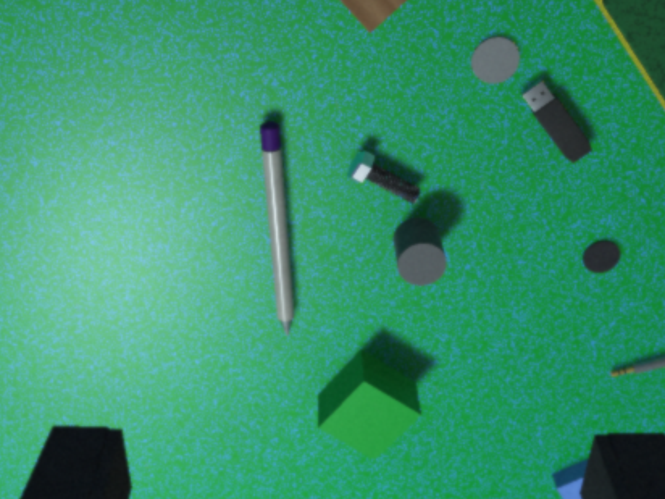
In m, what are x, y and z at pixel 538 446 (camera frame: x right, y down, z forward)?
(0.136, 0.130, 0.577)

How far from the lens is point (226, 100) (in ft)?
1.48

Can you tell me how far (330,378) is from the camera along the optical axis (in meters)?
0.55

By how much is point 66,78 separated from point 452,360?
280mm

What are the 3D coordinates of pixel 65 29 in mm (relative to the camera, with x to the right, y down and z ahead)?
(-133, -109, 430)

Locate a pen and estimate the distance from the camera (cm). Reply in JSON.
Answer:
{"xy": [278, 222], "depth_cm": 47.6}

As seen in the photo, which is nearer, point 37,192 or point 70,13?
point 70,13

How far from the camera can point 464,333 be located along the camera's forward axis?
1.738ft

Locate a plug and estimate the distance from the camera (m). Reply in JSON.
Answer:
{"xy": [557, 121], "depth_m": 0.453}

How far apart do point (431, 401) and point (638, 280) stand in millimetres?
146

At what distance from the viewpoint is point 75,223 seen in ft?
1.59

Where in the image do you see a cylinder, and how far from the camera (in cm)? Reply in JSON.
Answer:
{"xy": [418, 251], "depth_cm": 46.5}

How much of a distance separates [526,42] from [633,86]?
2.44 inches

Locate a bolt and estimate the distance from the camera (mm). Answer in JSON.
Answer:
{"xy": [381, 178], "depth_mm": 463}

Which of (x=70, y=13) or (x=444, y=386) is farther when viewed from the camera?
(x=444, y=386)

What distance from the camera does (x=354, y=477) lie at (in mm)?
588

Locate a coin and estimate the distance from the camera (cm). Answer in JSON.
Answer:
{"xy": [494, 60], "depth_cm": 44.2}

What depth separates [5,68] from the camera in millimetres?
439

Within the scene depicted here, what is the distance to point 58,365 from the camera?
1.757 ft

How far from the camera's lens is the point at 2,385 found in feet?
1.78

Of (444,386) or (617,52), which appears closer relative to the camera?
(617,52)

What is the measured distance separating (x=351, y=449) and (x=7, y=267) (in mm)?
248
